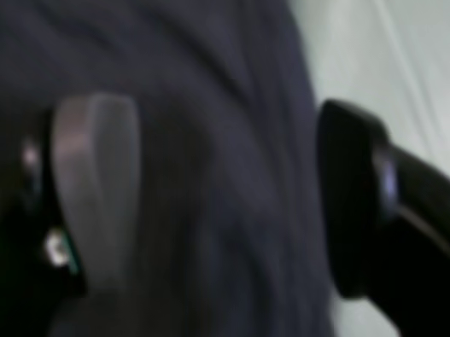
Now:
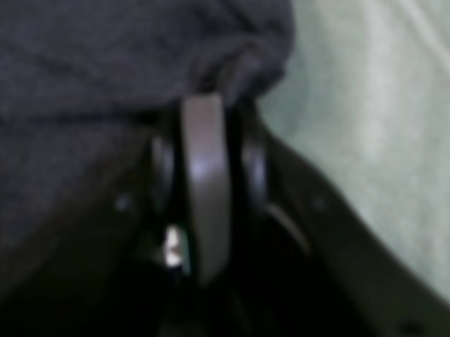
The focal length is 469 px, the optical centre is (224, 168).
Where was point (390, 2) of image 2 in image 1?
out of view
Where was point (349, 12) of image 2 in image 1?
out of view
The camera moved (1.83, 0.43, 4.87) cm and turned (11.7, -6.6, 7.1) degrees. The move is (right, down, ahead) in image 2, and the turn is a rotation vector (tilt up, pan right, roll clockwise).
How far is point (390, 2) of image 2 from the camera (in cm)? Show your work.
In image 1: out of view, so can't triangulate
Depth ≈ 12.1 cm
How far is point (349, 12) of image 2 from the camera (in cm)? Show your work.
In image 1: out of view, so can't triangulate
Depth ≈ 12.2 cm
